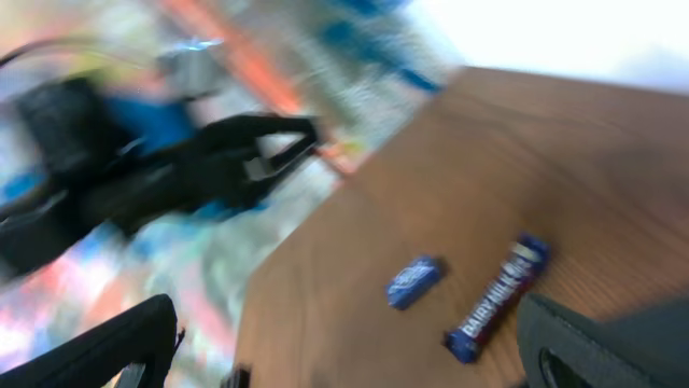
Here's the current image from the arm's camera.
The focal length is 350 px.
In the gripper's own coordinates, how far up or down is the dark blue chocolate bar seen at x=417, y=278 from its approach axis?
It's 22.1 centimeters down in the gripper's frame.
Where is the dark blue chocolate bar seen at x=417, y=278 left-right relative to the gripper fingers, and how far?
From here, 9.7 centimeters to the right.
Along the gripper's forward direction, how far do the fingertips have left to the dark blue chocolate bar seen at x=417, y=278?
About 29.7 centimeters.
